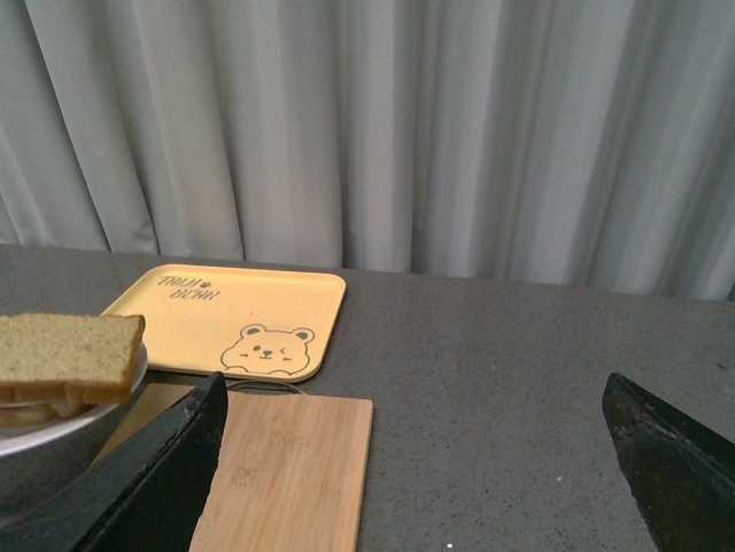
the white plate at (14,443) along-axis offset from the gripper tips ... 0.149 meters
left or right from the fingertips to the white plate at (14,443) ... Left
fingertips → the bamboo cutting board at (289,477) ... 0.319 meters
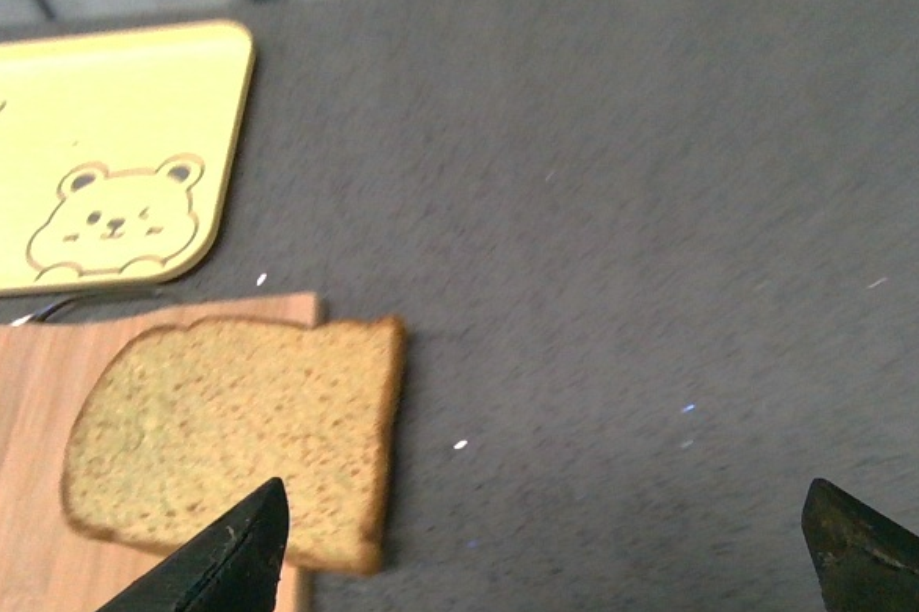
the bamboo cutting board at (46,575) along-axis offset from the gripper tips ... 0.105 meters
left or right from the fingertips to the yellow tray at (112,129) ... Left
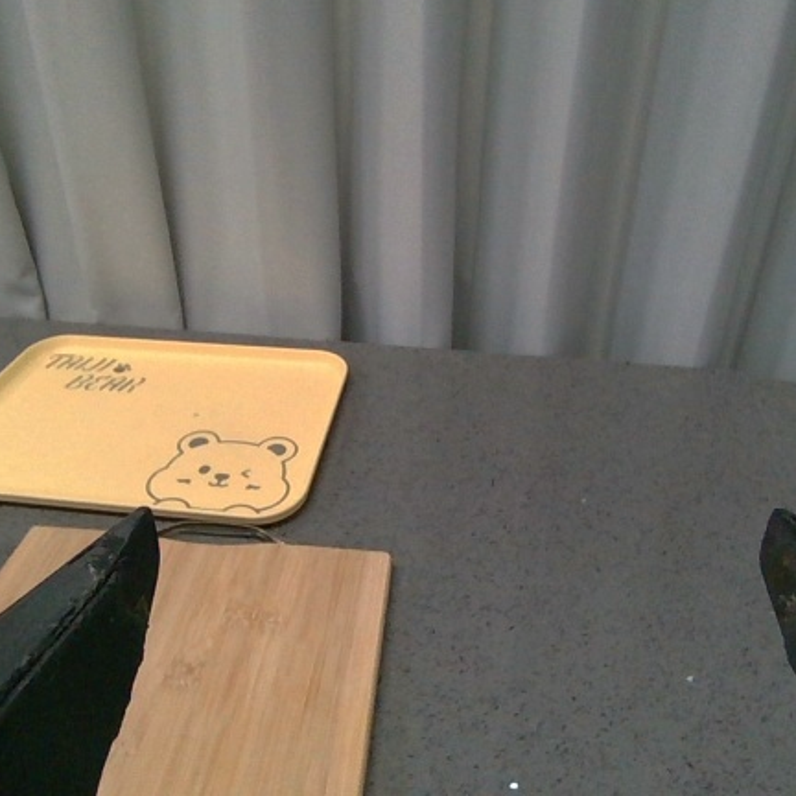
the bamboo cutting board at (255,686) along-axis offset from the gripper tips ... 0.166 meters
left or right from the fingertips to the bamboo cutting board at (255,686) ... Left
